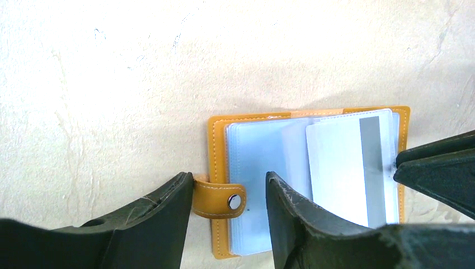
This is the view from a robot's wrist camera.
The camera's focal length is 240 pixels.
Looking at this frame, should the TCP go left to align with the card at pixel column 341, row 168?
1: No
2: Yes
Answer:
1: No
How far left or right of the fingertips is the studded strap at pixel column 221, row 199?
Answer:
0.4 cm left
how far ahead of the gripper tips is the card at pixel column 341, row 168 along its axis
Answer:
1.6 cm
